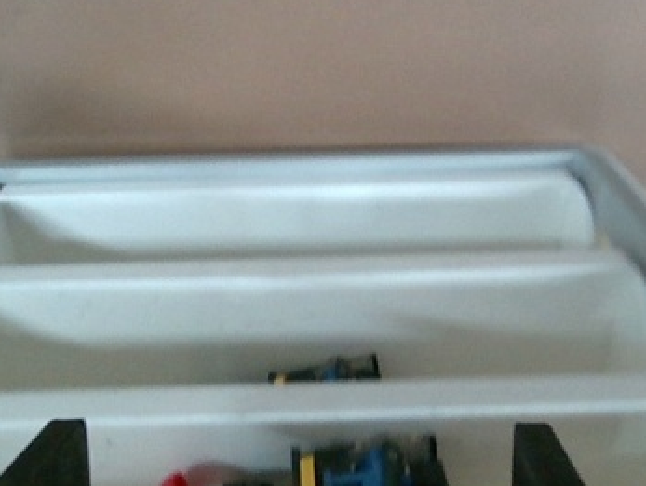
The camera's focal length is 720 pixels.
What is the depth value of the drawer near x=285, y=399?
Roughly 19.5 centimetres

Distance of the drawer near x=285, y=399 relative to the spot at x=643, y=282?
Roughly 13.0 centimetres

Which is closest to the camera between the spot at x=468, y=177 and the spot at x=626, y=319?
The spot at x=626, y=319

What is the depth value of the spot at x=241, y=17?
Roughly 29.4 centimetres

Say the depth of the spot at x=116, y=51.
Roughly 30.2 centimetres

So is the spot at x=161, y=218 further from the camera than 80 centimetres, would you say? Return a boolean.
False

